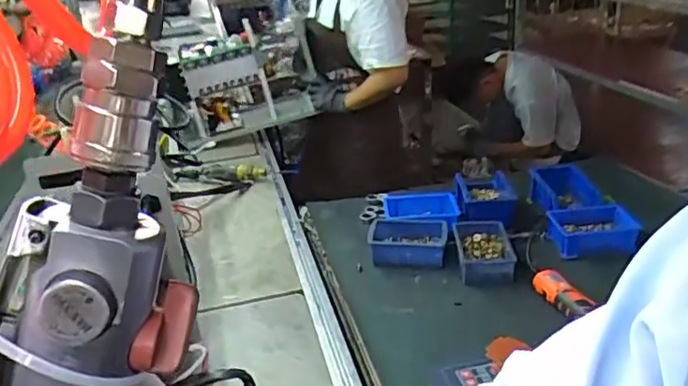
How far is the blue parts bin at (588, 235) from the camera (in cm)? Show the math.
Opposite edges: (547, 236), (641, 226)
Real size ≈ 18.0 cm
Apparent size = √((641 - 547)² + (236 - 226)²) = 95 px
Focal length ≈ 600 px
Depth = focal length · real size / apparent size = 600 · 18.0 / 95 = 113.7 cm
